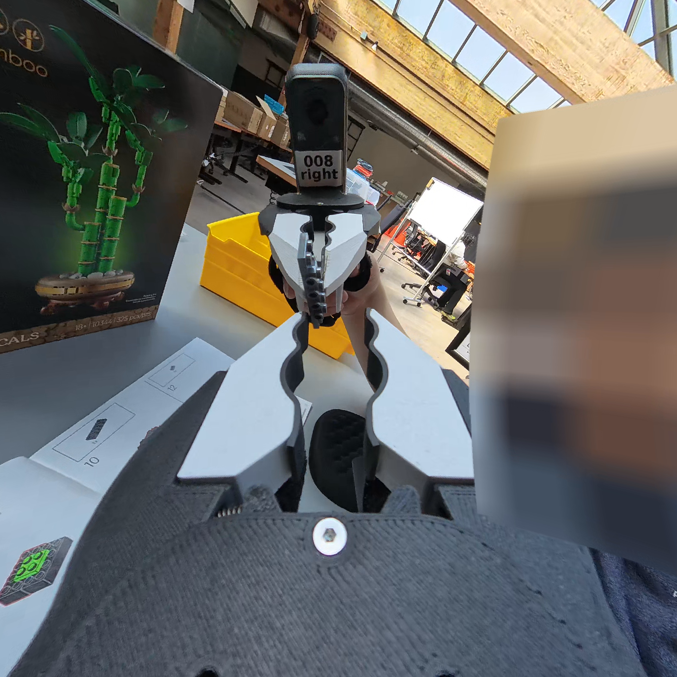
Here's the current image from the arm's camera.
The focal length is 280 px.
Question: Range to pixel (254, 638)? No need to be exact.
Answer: about 4 cm

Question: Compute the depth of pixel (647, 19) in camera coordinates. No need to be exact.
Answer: about 465 cm

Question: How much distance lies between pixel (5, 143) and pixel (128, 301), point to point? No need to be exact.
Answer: about 17 cm

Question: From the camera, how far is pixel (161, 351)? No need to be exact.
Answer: about 33 cm

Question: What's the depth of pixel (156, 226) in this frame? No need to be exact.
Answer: about 28 cm

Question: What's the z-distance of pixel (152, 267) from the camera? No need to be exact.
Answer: about 31 cm

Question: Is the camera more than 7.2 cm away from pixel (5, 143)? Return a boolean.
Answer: true

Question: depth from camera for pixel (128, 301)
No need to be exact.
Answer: about 31 cm

